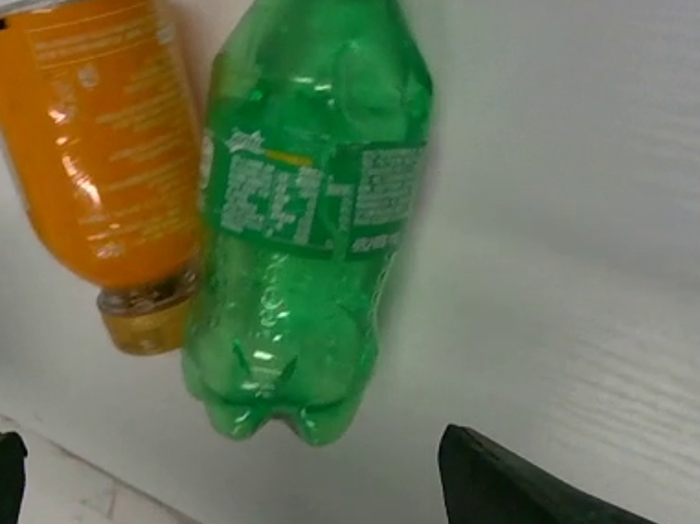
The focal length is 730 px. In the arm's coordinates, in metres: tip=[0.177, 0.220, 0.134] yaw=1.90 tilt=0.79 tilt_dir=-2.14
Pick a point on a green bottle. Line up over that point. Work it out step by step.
Green bottle: pixel (320, 94)
Going straight down, the gripper lands at: (425, 326)
Gap right in the picture ≈ -0.011 m
Gap up in the picture ≈ 0.072 m
Picture right, in the arm's axes = (cos(yaw), sin(yaw)) = (cos(1.90), sin(1.90)) = (-0.323, 0.946)
Picture up, in the arm's axes = (-sin(yaw), cos(yaw)) = (-0.946, -0.323)
Move = gap right × picture right + gap up × picture up = -0.011 × (-0.323, 0.946) + 0.072 × (-0.946, -0.323) = (-0.065, -0.034) m
Target = tip + move = (0.177, 0.220) + (-0.065, -0.034) = (0.112, 0.186) m
Length of the move = √((-0.065)² + (-0.034)²) = 0.073 m
Lined up before the move (within 0.02 m)? 0.073 ≥ 0.02, so no
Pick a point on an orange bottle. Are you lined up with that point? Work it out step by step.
Orange bottle: pixel (79, 67)
Going straight down, the gripper lands at: (425, 326)
Gap right in the picture ≈ -0.079 m
Gap up in the picture ≈ 0.081 m
Picture right, in the arm's axes = (cos(yaw), sin(yaw)) = (cos(1.90), sin(1.90)) = (-0.323, 0.946)
Picture up, in the arm's axes = (-sin(yaw), cos(yaw)) = (-0.946, -0.323)
Move = gap right × picture right + gap up × picture up = -0.079 × (-0.323, 0.946) + 0.081 × (-0.946, -0.323) = (-0.051, -0.101) m
Target = tip + move = (0.177, 0.220) + (-0.051, -0.101) = (0.126, 0.119) m
Length of the move = √((-0.051)² + (-0.101)²) = 0.113 m
Lined up (within 0.02 m)? 0.113 ≥ 0.02, so no
